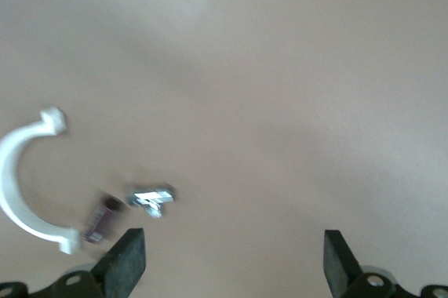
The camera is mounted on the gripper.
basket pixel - basket not found
